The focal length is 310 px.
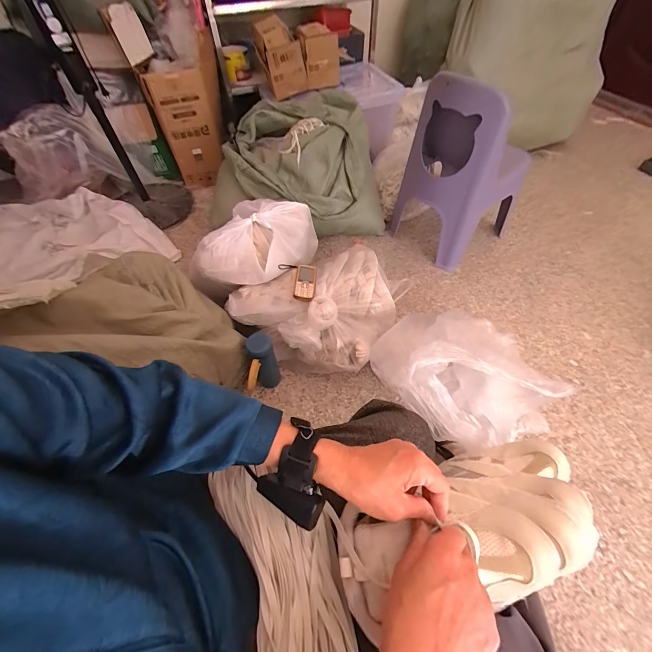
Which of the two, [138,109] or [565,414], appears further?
[138,109]

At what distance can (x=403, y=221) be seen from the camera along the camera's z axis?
1.327 m

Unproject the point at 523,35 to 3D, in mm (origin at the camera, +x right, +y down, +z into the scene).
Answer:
(809, -1191, 1252)

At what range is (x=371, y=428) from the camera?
0.403m

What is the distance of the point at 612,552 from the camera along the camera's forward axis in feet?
2.232

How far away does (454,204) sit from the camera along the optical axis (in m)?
1.050

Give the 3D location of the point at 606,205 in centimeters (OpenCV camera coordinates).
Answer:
(126.7, -54.5, 138.3)

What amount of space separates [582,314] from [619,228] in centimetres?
58.2

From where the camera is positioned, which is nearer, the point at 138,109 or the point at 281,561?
the point at 281,561

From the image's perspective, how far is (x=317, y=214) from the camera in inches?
44.18

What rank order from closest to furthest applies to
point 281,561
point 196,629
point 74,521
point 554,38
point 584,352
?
1. point 74,521
2. point 196,629
3. point 281,561
4. point 584,352
5. point 554,38

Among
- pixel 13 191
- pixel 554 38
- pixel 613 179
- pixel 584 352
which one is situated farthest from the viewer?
pixel 13 191

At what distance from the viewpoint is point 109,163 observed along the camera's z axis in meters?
1.491

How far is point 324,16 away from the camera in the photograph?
119.2cm

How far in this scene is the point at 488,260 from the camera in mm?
1199

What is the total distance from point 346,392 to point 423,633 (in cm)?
70.1

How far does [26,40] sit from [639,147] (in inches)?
116.59

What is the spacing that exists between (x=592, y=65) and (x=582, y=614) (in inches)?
75.20

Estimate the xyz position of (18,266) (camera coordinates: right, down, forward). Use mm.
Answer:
(-1282, -248, 1283)

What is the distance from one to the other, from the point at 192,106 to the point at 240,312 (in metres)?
1.047

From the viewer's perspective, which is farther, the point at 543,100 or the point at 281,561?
the point at 543,100

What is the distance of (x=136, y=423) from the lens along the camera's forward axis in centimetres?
26.4

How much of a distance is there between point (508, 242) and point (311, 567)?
52.10 inches
